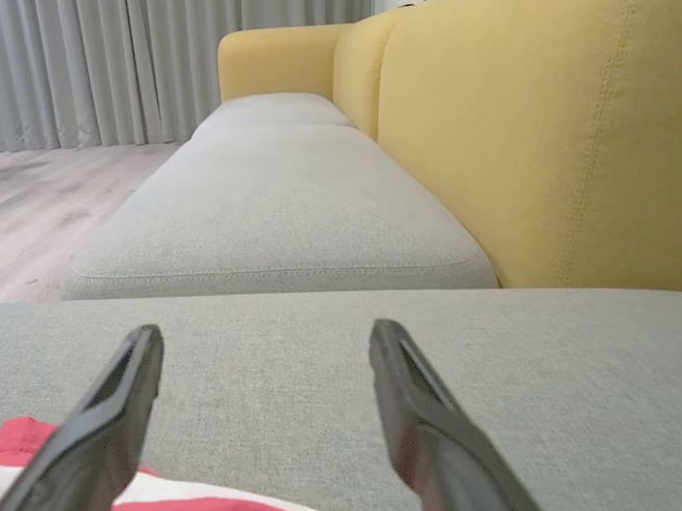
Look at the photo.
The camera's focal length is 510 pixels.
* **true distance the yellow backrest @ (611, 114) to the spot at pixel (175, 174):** 72.4 cm
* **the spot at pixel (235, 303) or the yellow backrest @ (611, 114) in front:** the spot at pixel (235, 303)
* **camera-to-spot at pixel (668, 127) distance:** 54.3 cm
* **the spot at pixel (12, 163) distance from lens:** 297.4 cm
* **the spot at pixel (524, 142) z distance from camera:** 66.1 cm
